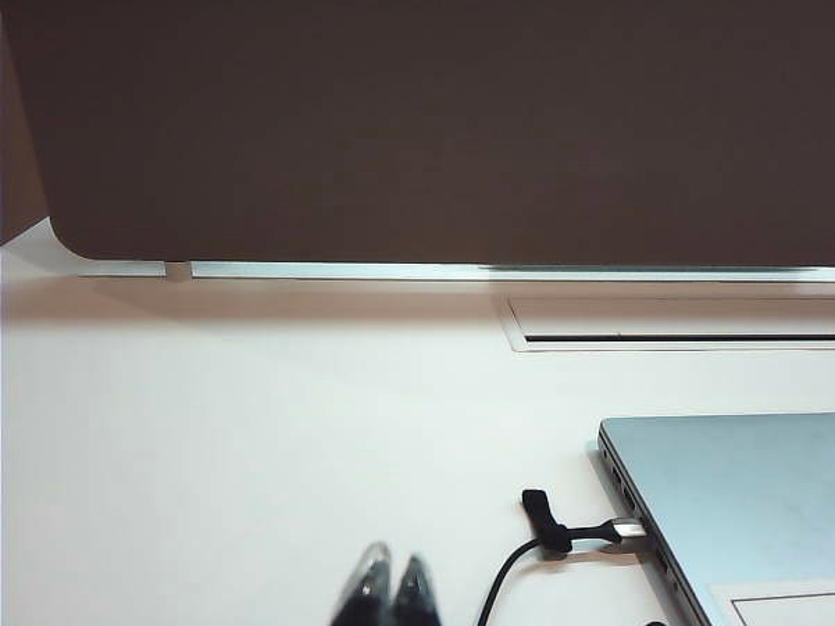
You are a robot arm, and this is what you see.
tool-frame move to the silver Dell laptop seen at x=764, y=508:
6.5 inches to the right, 6.3 inches down, 7.0 inches forward
